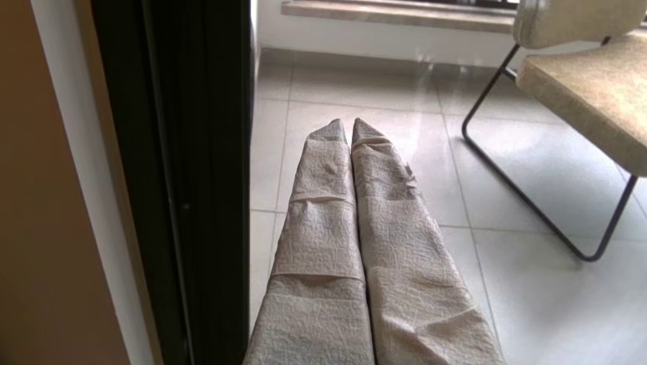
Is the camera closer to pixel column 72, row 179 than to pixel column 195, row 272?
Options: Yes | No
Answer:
Yes
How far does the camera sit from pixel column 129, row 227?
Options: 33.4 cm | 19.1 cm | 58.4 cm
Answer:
58.4 cm
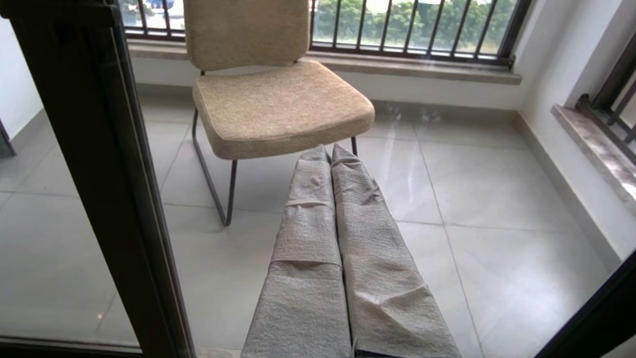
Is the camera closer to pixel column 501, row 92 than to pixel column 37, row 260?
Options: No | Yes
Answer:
No
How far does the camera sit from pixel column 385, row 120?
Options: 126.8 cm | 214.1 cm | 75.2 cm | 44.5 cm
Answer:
214.1 cm
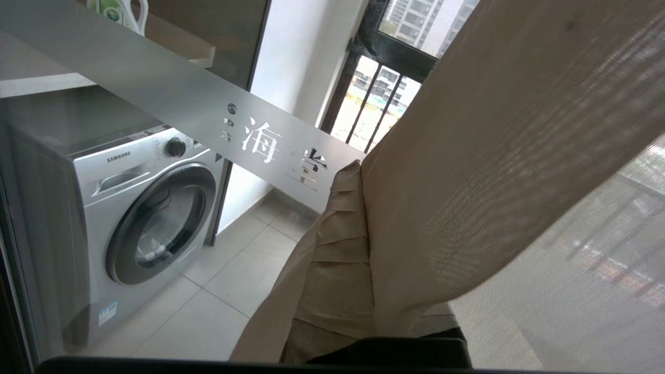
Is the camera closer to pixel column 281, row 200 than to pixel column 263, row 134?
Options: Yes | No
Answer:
No
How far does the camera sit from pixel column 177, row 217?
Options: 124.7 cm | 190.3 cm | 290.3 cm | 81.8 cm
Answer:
124.7 cm
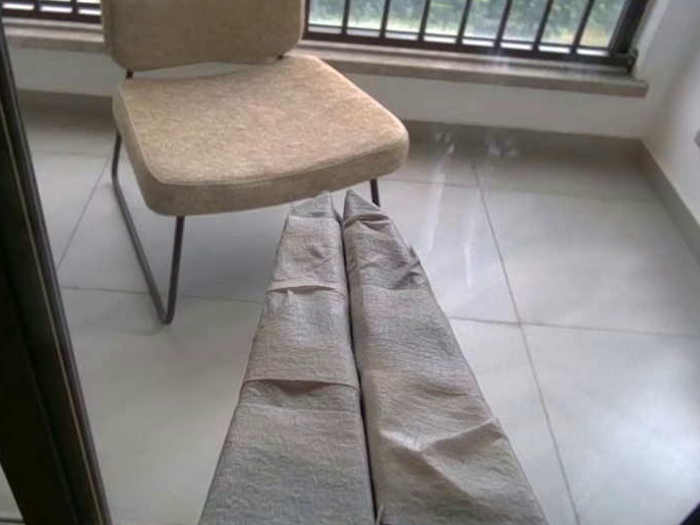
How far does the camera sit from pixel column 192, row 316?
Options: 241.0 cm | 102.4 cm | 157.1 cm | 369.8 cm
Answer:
157.1 cm
